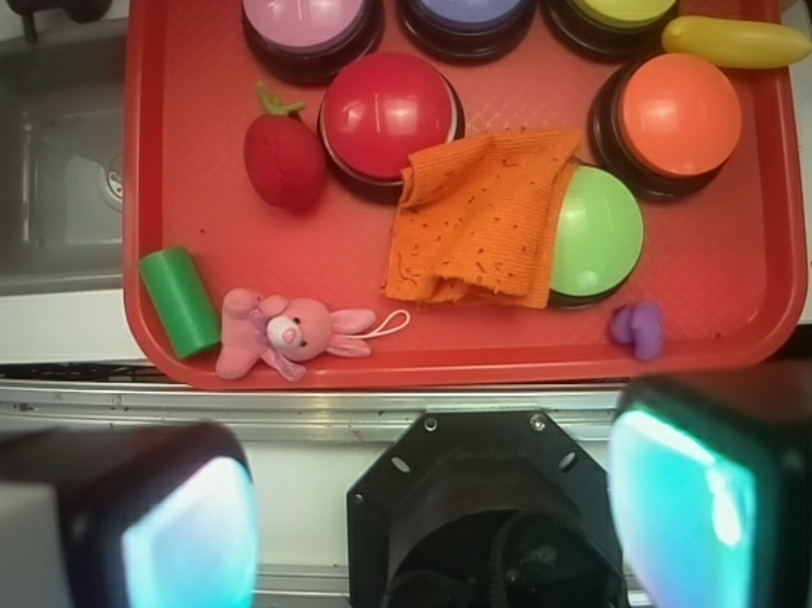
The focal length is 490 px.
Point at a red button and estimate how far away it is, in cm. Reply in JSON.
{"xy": [388, 114], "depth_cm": 25.3}
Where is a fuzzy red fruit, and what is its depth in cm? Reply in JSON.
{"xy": [283, 161], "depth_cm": 24.6}
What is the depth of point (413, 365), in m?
0.28
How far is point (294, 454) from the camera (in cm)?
27.7
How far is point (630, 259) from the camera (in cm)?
26.1
